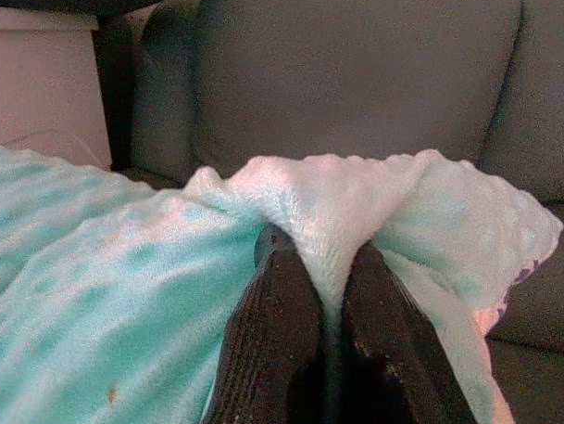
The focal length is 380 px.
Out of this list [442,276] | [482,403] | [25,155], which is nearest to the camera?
[482,403]

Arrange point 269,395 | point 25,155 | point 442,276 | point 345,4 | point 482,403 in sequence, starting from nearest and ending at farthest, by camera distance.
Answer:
point 269,395, point 482,403, point 442,276, point 25,155, point 345,4

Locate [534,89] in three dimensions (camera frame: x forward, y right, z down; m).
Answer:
(0.517, 0.350, -0.169)

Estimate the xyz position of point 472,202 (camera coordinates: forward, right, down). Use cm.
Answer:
(12.9, 6.6, -0.3)

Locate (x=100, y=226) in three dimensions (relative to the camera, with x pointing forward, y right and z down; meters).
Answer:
(0.133, -0.064, 0.005)

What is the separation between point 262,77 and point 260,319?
0.521 metres

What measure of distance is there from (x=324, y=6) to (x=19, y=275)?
0.505 meters

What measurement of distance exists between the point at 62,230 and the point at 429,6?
0.524m

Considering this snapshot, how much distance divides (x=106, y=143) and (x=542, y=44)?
76.6cm

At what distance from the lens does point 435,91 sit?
0.528m

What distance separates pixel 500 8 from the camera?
493 millimetres

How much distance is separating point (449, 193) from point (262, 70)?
463 millimetres

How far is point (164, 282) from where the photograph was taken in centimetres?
9.6

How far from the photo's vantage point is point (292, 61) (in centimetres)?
52.6

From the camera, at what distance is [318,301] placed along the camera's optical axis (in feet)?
0.229

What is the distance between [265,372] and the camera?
2.25 inches

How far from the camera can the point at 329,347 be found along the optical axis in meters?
0.071

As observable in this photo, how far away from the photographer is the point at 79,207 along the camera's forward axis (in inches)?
6.48

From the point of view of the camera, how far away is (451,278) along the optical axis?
114 mm

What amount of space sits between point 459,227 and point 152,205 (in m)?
0.105

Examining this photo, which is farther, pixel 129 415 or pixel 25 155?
pixel 25 155

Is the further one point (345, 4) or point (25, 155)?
point (345, 4)

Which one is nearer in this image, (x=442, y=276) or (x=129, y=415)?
(x=129, y=415)
